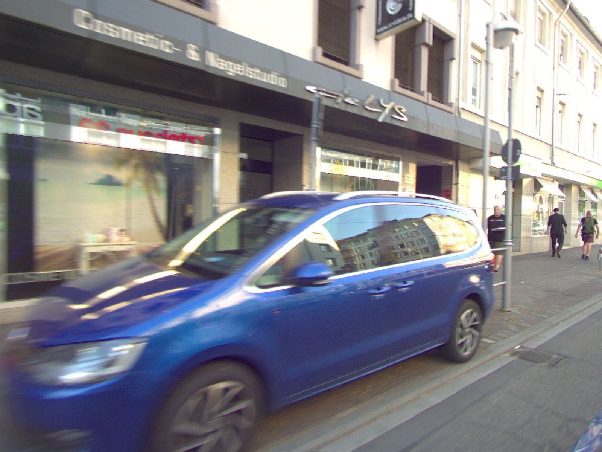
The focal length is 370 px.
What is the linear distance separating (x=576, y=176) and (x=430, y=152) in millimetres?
11833

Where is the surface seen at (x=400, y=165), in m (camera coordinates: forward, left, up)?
(9.72, -2.63, 1.53)

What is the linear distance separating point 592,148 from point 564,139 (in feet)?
13.8

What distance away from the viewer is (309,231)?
8.68ft

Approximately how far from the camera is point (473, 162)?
11.9 meters

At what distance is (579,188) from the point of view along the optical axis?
19.1m

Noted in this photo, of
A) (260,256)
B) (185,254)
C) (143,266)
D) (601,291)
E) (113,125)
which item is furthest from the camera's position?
(601,291)

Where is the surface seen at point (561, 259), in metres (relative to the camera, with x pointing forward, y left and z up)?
(12.84, -9.20, -1.15)

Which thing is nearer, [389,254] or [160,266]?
[160,266]

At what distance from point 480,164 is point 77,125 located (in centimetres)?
1099

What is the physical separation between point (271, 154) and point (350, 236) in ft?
18.2

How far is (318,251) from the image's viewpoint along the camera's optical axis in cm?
368

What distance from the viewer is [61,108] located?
5509 millimetres

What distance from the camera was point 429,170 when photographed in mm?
12016

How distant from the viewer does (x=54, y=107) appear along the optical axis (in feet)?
17.9

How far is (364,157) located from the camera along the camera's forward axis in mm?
9600

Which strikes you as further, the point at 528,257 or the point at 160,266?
the point at 528,257

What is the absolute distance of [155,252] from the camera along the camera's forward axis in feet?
11.3

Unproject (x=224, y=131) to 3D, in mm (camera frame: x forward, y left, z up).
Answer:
(6571, 1329, 1587)

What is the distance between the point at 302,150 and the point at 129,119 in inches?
126

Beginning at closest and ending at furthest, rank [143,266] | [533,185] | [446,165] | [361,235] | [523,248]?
[143,266] < [361,235] < [446,165] < [523,248] < [533,185]

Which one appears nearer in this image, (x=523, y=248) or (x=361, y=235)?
(x=361, y=235)

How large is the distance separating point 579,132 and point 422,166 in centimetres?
1293
